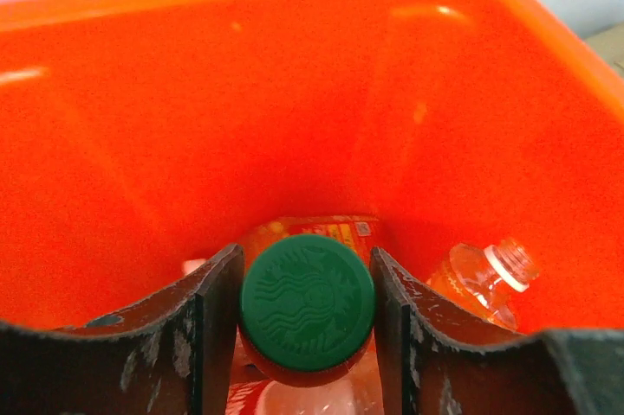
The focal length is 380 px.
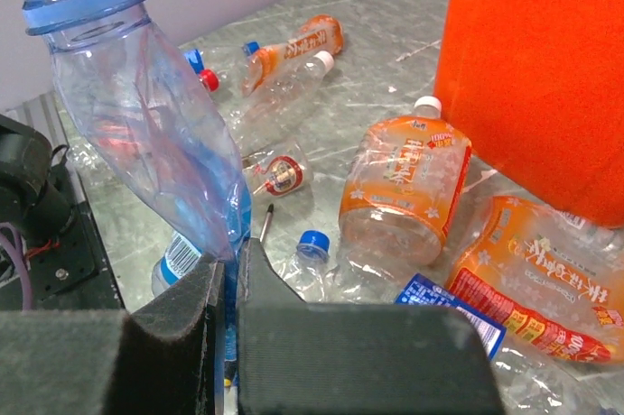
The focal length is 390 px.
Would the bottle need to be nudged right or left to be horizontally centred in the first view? left
